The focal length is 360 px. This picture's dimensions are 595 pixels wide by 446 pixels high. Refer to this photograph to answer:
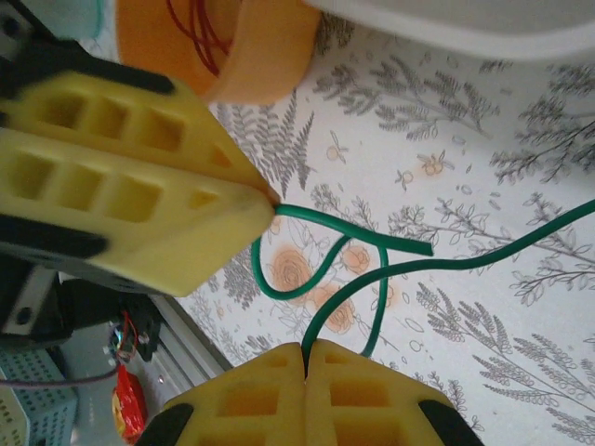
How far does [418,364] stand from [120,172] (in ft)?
0.58

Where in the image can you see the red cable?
(199,28)

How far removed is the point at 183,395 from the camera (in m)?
0.07

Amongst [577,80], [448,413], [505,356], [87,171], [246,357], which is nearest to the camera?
[448,413]

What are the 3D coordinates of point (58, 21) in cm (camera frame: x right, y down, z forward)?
(-28.4, -23.6, 42.2)

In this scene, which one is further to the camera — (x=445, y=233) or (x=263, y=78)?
(x=263, y=78)

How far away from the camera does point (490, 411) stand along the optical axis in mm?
170

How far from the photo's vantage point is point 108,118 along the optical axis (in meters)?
0.09

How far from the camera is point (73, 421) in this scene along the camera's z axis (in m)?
0.69

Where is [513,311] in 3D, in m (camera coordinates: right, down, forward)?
(0.095, 0.039, 0.159)

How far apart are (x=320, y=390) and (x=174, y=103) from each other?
0.07 meters

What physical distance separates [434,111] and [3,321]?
0.19m

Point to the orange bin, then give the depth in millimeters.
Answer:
(260, 56), 188 millimeters

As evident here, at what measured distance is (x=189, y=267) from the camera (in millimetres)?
91

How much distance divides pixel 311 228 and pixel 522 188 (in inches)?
4.86

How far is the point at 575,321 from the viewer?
144 mm

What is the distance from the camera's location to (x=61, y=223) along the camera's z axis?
76mm

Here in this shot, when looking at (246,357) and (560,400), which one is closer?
(560,400)

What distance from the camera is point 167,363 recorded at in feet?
1.30
